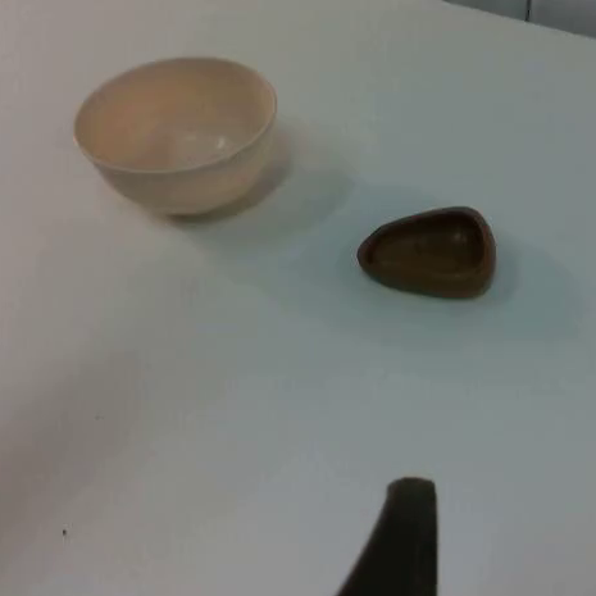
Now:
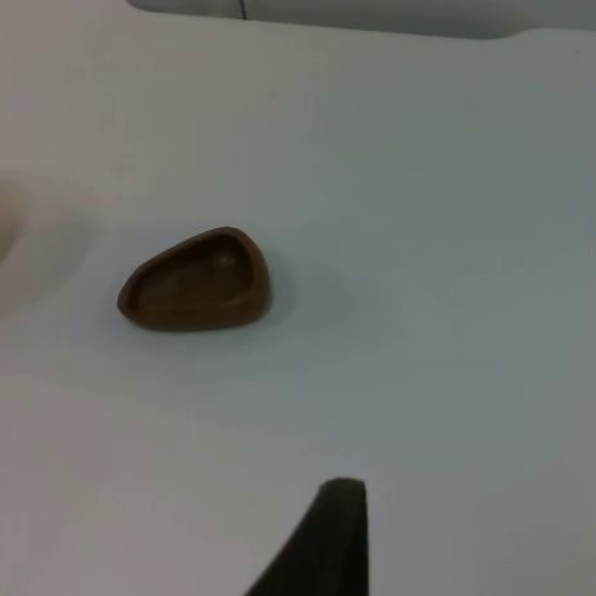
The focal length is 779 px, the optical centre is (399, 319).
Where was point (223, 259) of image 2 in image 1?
[457, 236]
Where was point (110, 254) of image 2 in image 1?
[360, 209]
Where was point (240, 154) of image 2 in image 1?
[493, 144]
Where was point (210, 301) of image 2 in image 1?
[438, 270]
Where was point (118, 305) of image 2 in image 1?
[357, 255]
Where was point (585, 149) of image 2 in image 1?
out of view
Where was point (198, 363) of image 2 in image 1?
[413, 322]
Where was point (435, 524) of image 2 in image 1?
out of view
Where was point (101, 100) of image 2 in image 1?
[382, 72]
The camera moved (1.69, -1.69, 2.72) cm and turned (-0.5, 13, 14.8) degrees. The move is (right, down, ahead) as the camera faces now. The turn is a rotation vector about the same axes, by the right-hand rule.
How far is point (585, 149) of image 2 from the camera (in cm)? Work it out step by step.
Match in image 1: out of view, so can't triangulate
Depth by eye ≈ 61.1 cm
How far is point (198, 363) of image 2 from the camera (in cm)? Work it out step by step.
Match in image 1: (413, 322)
Lens distortion: small
With the camera's turn undone = (413, 322) rotated by (0.5, -13, -14.8) degrees = (235, 335)
Disparity in x = 235 - 198 = 37 px
Pixels from centre = 235 - 399 = -164 px
Depth = (focal length * move right - pixels from centre * move ahead) / disparity = (779 * 1.69 - (-164) * 2.72) / 37 = (1316.51 - (-446.08)) / 37 = 1762.59 / 37 = 47.6 cm
